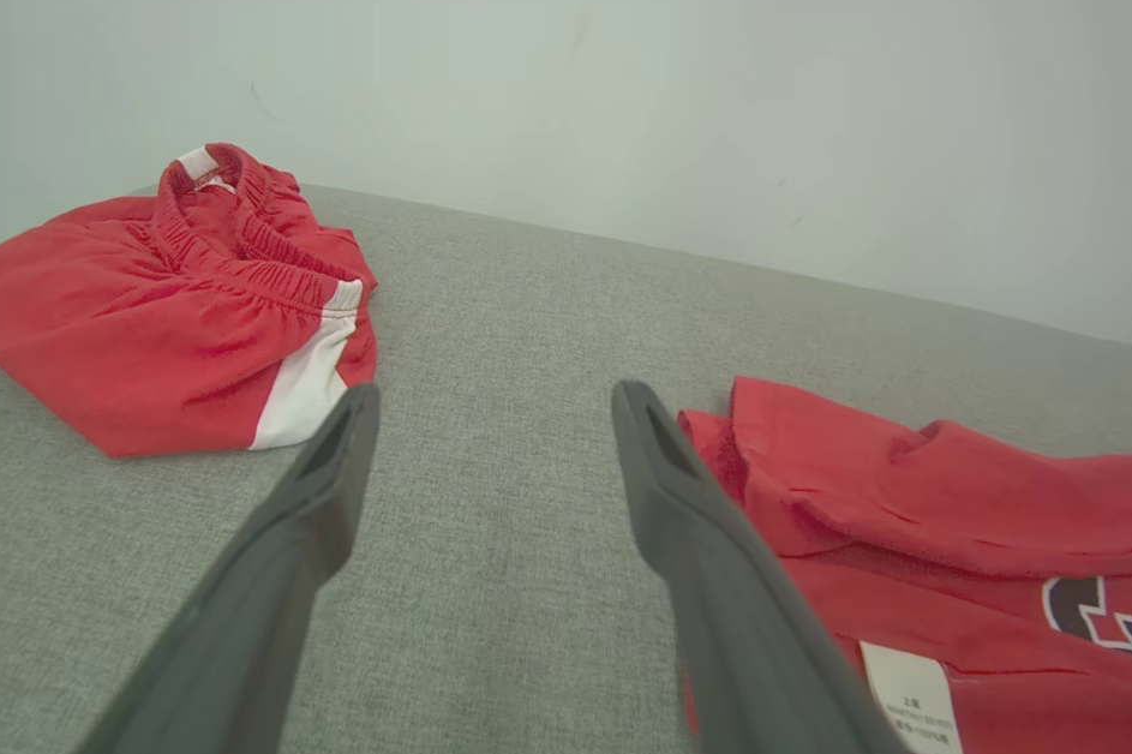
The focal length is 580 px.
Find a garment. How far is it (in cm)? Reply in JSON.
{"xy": [169, 309], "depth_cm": 21.4}
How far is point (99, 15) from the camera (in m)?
0.560
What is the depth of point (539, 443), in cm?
23.9
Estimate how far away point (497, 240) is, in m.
0.401
